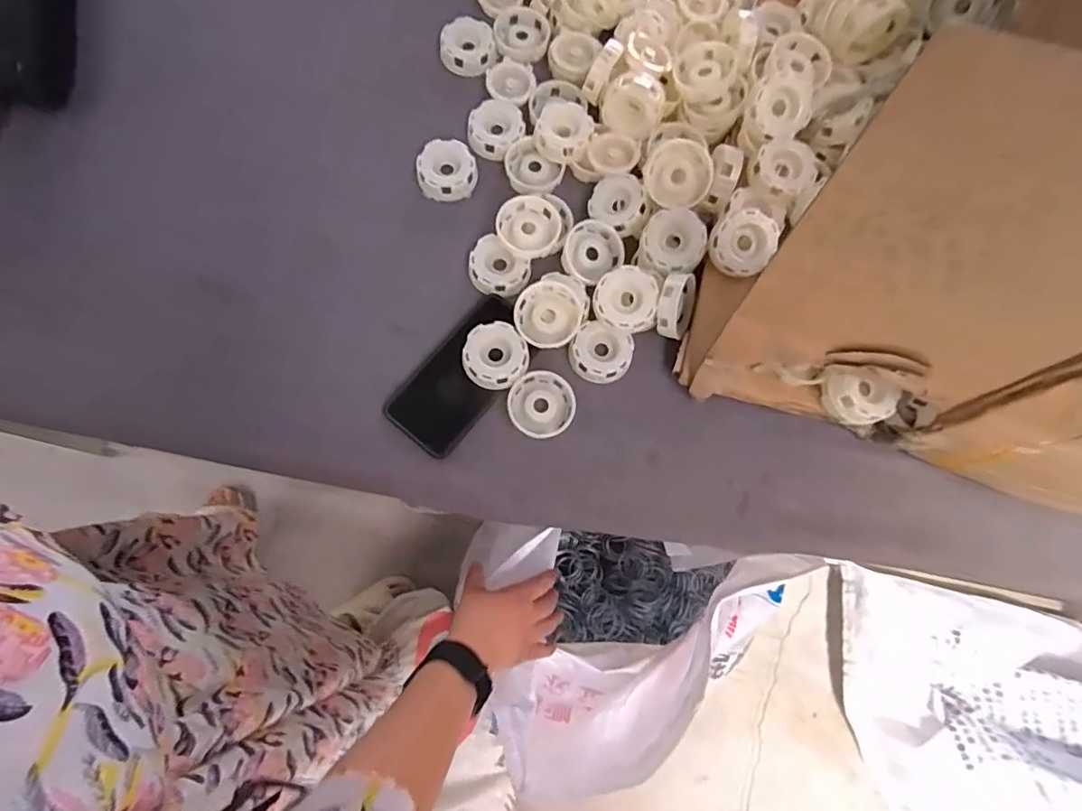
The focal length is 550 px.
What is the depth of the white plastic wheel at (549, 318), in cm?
52.3
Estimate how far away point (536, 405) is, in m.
0.507
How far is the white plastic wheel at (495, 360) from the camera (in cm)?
51.6
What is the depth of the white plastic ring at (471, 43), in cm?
60.5
